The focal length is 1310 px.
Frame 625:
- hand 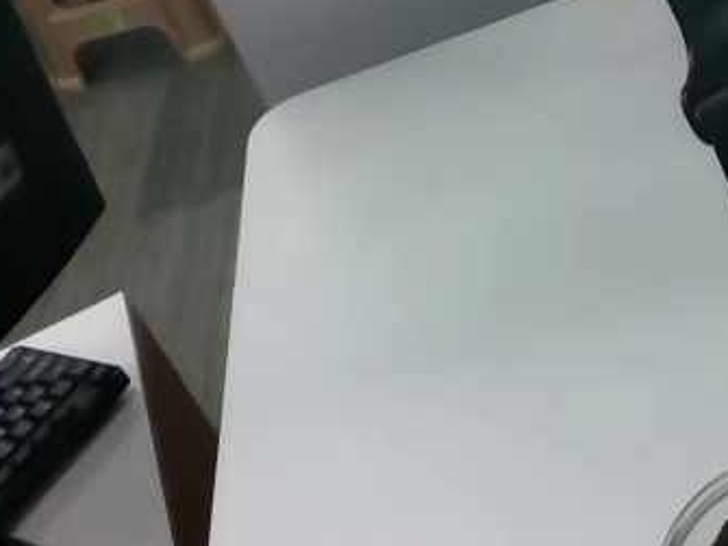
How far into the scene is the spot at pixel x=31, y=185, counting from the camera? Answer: 85.4 cm
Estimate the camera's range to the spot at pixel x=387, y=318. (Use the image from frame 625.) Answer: 54.3 cm
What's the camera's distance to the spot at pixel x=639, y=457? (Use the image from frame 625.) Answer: 43.2 cm
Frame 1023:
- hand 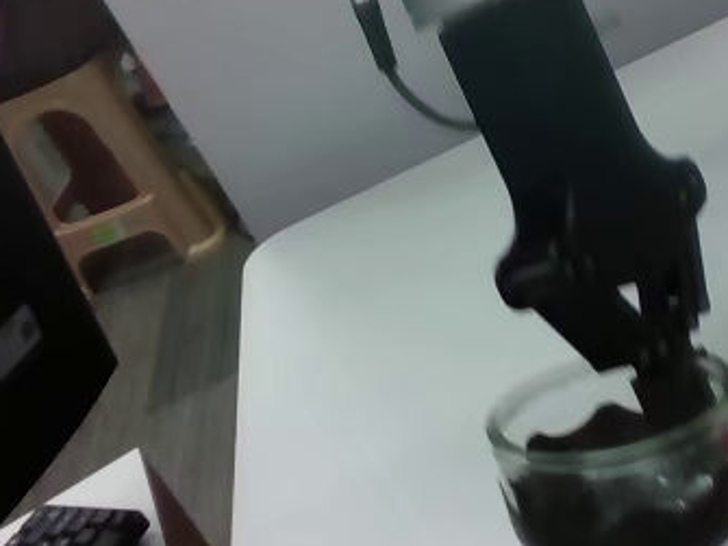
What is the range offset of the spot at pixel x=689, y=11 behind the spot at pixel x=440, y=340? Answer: 15.5 cm
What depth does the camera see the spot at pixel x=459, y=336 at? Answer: 61.8 cm
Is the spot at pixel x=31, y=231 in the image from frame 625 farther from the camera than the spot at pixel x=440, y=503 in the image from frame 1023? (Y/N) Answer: Y
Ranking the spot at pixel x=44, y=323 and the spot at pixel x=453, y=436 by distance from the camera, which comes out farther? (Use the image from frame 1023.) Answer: the spot at pixel x=44, y=323
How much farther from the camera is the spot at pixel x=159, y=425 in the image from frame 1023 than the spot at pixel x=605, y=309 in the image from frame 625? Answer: 165.1 cm
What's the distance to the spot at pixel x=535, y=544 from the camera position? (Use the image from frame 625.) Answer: 42.5 cm
